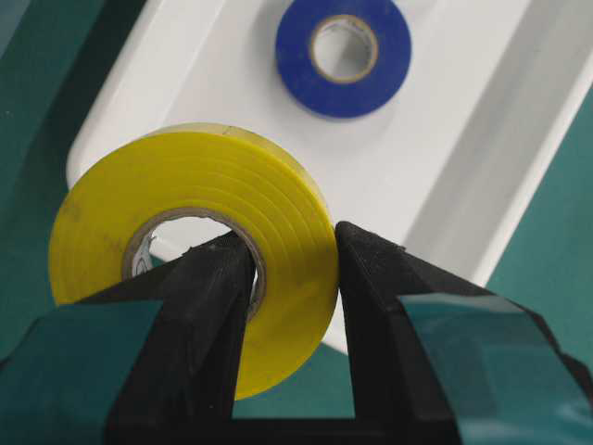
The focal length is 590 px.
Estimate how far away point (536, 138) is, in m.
0.314
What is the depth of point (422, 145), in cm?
34.7
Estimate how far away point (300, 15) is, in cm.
32.1
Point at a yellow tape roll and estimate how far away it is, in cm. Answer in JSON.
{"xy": [223, 171], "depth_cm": 12.1}
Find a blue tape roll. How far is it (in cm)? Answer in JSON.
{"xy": [338, 99], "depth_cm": 32.5}
